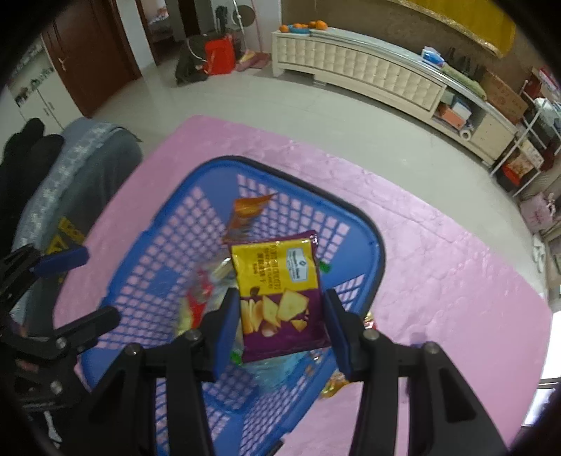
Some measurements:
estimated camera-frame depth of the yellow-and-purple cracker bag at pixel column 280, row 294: 4 inches
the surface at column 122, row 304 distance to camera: 6 inches
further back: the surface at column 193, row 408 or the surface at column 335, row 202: The surface at column 335, row 202
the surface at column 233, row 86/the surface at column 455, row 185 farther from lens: The surface at column 233, row 86
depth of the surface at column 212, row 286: 7 inches
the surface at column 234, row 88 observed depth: 46 inches
